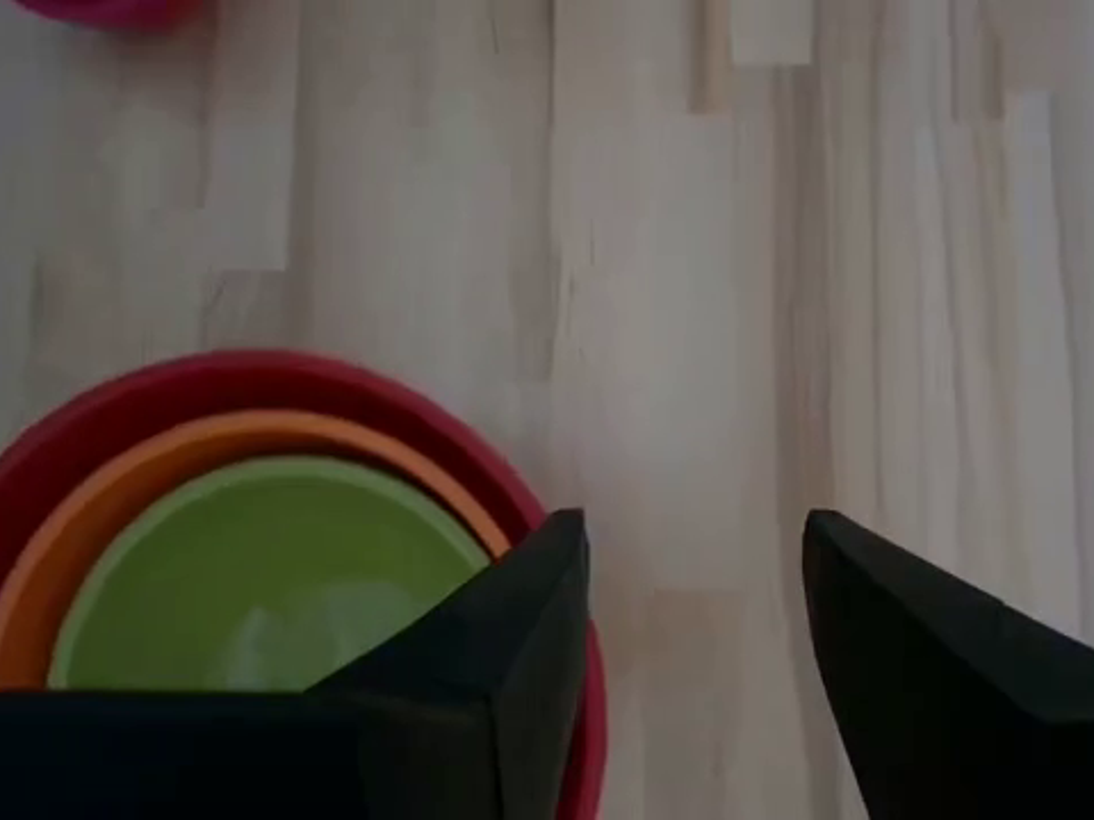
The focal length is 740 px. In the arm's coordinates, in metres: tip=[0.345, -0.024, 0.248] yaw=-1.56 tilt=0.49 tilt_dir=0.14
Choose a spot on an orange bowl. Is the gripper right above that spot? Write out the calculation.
Orange bowl: pixel (210, 443)
Where the gripper would land: (670, 514)
Offset right in the picture ≈ -0.173 m
Offset up in the picture ≈ 0.027 m
Picture right, in the arm's axes = (cos(yaw), sin(yaw)) = (cos(-1.56), sin(-1.56)) = (0.011, -1.000)
Picture up, in the arm's axes = (-sin(yaw), cos(yaw)) = (1.000, 0.011)
Move = offset right × picture right + offset up × picture up = -0.173 × (0.011, -1.000) + 0.027 × (1.000, 0.011) = (0.025, 0.173) m
New position = tip + move = (0.345, -0.024) + (0.025, 0.173) = (0.370, 0.149) m
Length of the move = √(0.025² + 0.173²) = 0.175 m
Lined up (within 0.02 m)? 0.175 ≥ 0.02, so no
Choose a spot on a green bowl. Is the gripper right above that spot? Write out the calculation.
Green bowl: pixel (297, 554)
Where the gripper would land: (670, 514)
Offset right in the picture ≈ -0.157 m
Offset up in the picture ≈ -0.017 m
Picture right, in the arm's axes = (cos(yaw), sin(yaw)) = (cos(-1.56), sin(-1.56)) = (0.011, -1.000)
Picture up, in the arm's axes = (-sin(yaw), cos(yaw)) = (1.000, 0.011)
Move = offset right × picture right + offset up × picture up = -0.157 × (0.011, -1.000) + (-0.017) × (1.000, 0.011) = (-0.019, 0.157) m
New position = tip + move = (0.345, -0.024) + (-0.019, 0.157) = (0.326, 0.133) m
Length of the move = √((-0.019)² + 0.157²) = 0.158 m
Lined up (within 0.02 m)? 0.158 ≥ 0.02, so no
